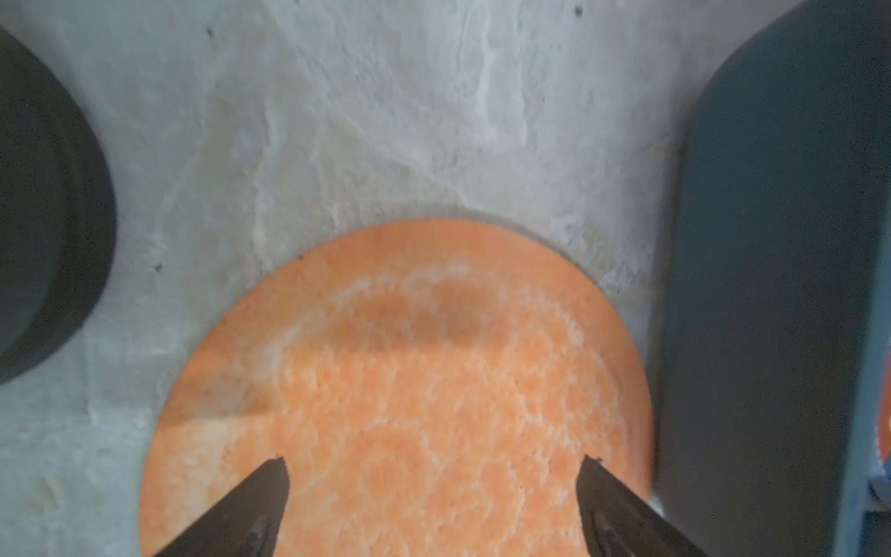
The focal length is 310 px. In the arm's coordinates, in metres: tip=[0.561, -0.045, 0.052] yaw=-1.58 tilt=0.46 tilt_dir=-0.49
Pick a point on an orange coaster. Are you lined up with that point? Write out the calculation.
Orange coaster: at (401, 386)
Spot straight below the gripper: (423, 420)
Error right in the image ≈ -0.008 m
Error up in the image ≈ 0.013 m
Image right, in the arm's axes = (cos(yaw), sin(yaw)) = (cos(-1.58), sin(-1.58)) = (-0.009, -1.000)
Image up, in the arm's axes = (-sin(yaw), cos(yaw)) = (1.000, -0.009)
Move = error right × image right + error up × image up = -0.008 × (-0.009, -1.000) + 0.013 × (1.000, -0.009) = (0.013, 0.008) m
Target = tip + move = (0.561, -0.045) + (0.013, 0.008) = (0.574, -0.037) m
Distance to move = √(0.013² + 0.008²) = 0.015 m
Lined up (within 0.02 m)? 0.015 < 0.02, so yes
